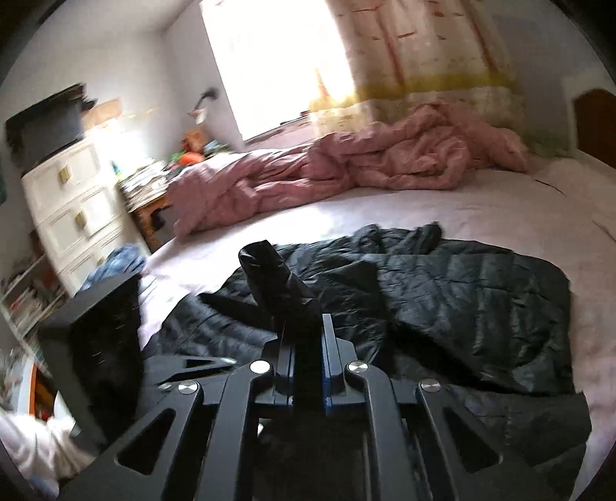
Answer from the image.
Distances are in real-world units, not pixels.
The point at (x=379, y=214) lies at a distance from the point at (x=194, y=438) of about 580 mm.
The distance separating the point at (x=279, y=94) and the point at (x=253, y=237) is roughly 1250 mm.
Looking through the camera, the point at (x=385, y=100) is about 970 mm away.
In camera coordinates, the point at (x=194, y=438) has a depth of 50 mm.
Between the point at (x=379, y=214) and the point at (x=253, y=237), the one closer to the camera is the point at (x=379, y=214).
From the lens, the point at (x=279, y=94) is about 1331 mm away.
Of the point at (x=421, y=142) and the point at (x=150, y=93), the one farther from the camera is the point at (x=150, y=93).
